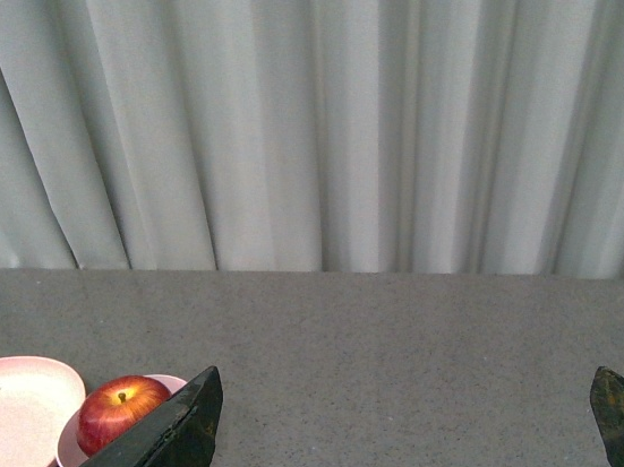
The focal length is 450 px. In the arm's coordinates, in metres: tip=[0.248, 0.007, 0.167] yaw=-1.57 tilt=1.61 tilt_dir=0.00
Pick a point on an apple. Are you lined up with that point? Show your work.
Apple: pixel (122, 400)
Going straight down, the gripper lands: below the picture
Gap right in the picture ≈ -0.212 m
Gap up in the picture ≈ 0.203 m
Picture right, in the arm's axes = (cos(yaw), sin(yaw)) = (cos(-1.57), sin(-1.57)) = (0.001, -1.000)
Picture up, in the arm's axes = (-sin(yaw), cos(yaw)) = (1.000, 0.001)
Move = gap right * picture right + gap up * picture up = -0.212 * (0.001, -1.000) + 0.203 * (1.000, 0.001) = (0.203, 0.212) m
New position = tip + move = (0.248, 0.007) + (0.203, 0.212) = (0.451, 0.219) m
Distance to move = sqrt(0.203^2 + 0.212^2) = 0.294 m
Lined up (within 0.02 m)? 0.294 >= 0.02, so no
